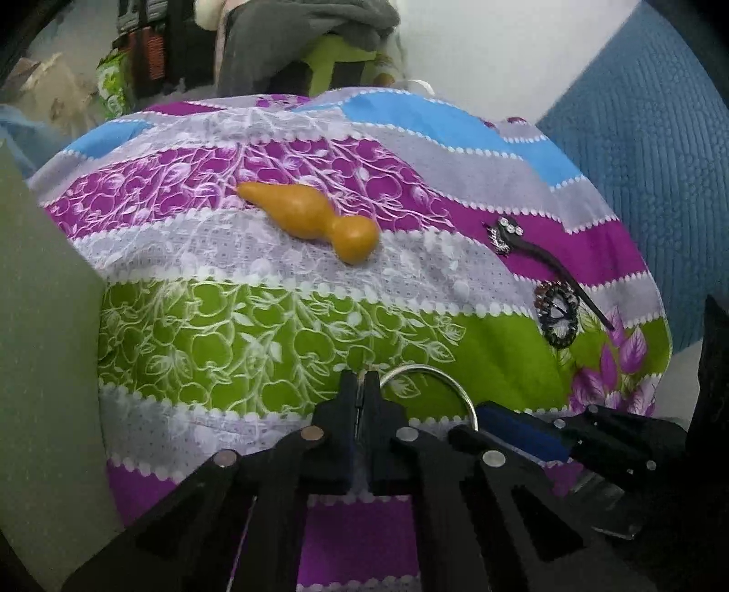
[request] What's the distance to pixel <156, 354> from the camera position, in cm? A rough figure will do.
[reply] 11 cm
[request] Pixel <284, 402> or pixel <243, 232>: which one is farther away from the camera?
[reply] Pixel <243, 232>
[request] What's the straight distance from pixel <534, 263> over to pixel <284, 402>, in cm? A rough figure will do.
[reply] 23 cm
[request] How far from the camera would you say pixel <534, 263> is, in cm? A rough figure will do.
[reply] 21 cm
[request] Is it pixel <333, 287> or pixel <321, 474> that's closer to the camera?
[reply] Pixel <321, 474>
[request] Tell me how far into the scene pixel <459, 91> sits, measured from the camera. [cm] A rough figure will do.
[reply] 44 cm
